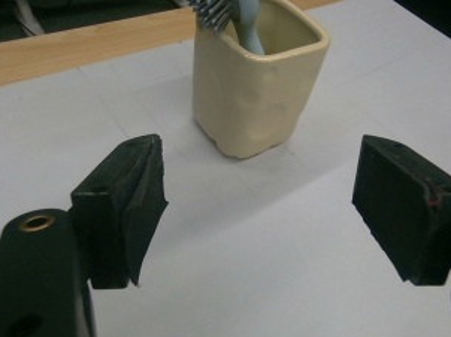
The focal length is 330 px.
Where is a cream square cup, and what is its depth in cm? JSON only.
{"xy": [253, 88], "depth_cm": 22.3}
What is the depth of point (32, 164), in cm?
25.7
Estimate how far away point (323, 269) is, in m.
0.248
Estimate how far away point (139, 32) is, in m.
0.416
